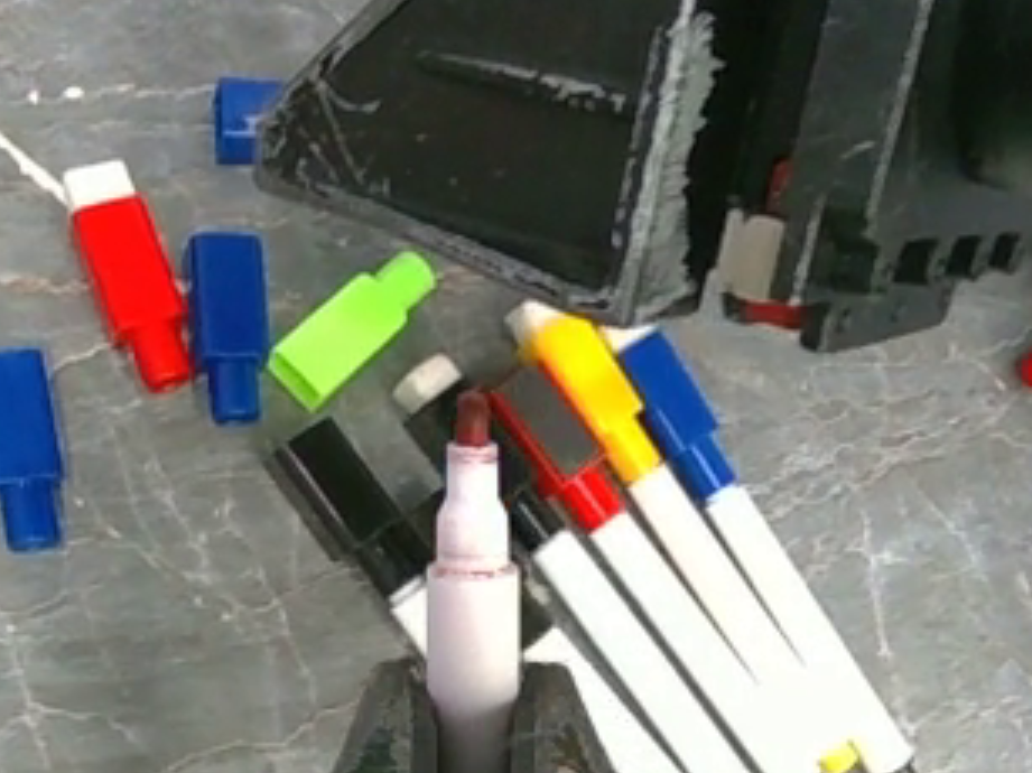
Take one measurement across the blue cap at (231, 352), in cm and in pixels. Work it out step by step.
Actual span ≈ 3.5 cm
Opposite edges: (225, 232), (235, 423)
Span in pixels = √((235 - 225)² + (423 - 232)²) = 191 px
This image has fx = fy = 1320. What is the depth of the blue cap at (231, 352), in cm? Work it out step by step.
Depth = focal length · actual span / span in pixels = 1320 · 3.5 / 191 = 24.2 cm
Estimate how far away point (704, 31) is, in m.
0.14
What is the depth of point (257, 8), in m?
0.26
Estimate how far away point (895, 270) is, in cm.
14.3
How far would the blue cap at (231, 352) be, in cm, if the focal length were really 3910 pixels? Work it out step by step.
Depth = focal length · actual span / span in pixels = 3910 · 3.5 / 191 = 71.6 cm
